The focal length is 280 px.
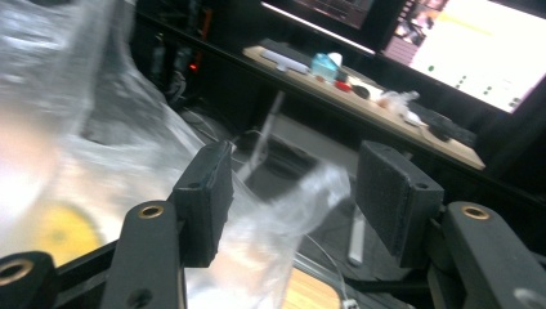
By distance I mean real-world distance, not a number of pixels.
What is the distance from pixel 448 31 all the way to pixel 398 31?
19.6cm

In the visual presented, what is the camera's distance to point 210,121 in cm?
203.9

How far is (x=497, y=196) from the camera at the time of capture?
90.3cm

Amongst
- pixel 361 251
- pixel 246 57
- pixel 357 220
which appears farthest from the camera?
pixel 357 220

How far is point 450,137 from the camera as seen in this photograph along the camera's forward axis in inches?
42.71

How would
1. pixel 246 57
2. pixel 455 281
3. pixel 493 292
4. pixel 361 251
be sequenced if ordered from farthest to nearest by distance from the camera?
1. pixel 361 251
2. pixel 246 57
3. pixel 455 281
4. pixel 493 292

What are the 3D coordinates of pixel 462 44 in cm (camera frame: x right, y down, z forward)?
(78.3, -45.2, 114.2)

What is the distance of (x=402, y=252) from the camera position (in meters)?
0.079

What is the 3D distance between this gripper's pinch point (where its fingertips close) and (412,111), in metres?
1.199

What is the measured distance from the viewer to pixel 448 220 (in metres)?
0.067

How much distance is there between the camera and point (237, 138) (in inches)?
71.76

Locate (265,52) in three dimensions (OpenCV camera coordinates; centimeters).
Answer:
(-2.8, -43.3, 118.5)

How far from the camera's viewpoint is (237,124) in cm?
186.5

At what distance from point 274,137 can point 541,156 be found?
1.178m

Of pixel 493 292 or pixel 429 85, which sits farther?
pixel 429 85

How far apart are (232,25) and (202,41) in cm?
91.6

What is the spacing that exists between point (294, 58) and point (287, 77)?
276 millimetres

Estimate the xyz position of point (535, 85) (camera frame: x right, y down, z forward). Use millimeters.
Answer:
(1002, -262, 1062)

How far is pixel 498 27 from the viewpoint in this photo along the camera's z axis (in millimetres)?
1073

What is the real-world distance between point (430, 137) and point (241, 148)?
1111 mm

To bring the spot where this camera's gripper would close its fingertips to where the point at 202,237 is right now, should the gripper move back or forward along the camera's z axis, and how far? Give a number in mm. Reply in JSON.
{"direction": "back", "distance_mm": 36}

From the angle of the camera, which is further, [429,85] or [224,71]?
[224,71]

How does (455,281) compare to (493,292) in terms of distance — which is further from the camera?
(455,281)

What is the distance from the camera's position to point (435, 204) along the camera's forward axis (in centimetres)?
7.5

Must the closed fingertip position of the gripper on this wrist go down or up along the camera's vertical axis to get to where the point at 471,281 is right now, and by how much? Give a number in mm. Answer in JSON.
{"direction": "down", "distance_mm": 19}

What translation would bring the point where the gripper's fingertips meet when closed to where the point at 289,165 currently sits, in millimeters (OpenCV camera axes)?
(104, 70, 1796)
